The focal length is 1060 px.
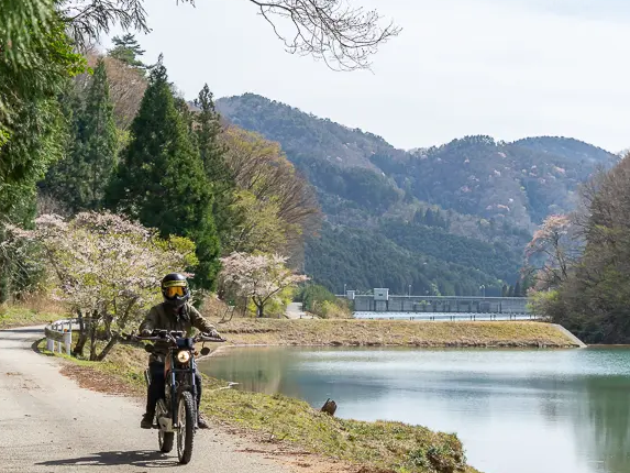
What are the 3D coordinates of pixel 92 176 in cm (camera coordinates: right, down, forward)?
(-1127, -305, 5431)

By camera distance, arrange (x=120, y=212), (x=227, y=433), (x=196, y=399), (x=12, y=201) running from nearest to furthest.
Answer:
(x=196, y=399), (x=227, y=433), (x=12, y=201), (x=120, y=212)

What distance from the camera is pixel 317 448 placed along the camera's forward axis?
36.8ft

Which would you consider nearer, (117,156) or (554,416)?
(554,416)

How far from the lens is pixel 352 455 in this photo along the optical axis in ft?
38.4

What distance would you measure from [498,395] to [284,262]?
135ft

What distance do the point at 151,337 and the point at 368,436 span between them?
6651mm

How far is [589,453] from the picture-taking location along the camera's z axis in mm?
18080

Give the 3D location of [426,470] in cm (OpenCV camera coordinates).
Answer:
(126, 264, 1195)

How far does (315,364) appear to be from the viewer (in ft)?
134

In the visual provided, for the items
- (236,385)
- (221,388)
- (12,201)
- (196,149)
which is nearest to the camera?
(12,201)

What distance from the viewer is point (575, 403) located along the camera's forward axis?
26.7 m

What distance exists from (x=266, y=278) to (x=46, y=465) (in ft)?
174

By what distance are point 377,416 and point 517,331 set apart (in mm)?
41310

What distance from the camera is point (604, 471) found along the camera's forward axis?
16292mm

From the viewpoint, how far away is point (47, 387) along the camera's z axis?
17300 mm

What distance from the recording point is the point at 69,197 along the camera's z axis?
53.9 meters

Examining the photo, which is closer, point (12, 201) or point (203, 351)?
point (203, 351)

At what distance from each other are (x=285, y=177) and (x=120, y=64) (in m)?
15.2

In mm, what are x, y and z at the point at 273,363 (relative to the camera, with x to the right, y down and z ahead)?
(-1583, 4827, 40374)

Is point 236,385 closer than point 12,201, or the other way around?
point 12,201

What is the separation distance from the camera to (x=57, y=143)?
507 inches

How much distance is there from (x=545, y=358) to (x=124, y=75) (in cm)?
3703
